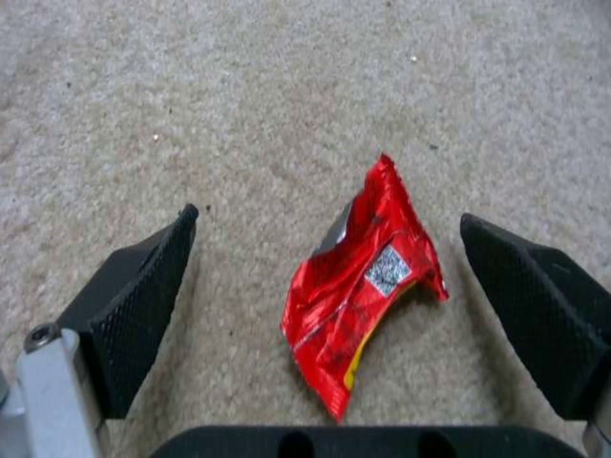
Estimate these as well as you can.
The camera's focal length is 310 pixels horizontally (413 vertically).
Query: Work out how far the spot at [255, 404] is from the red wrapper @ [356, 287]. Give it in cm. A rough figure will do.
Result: 5 centimetres
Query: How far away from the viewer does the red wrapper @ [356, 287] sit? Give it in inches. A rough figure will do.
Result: 4 inches
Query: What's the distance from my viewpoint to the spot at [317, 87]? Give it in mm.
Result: 181 millimetres
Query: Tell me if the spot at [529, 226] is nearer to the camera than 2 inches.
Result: no
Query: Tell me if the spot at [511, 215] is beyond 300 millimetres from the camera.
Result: no
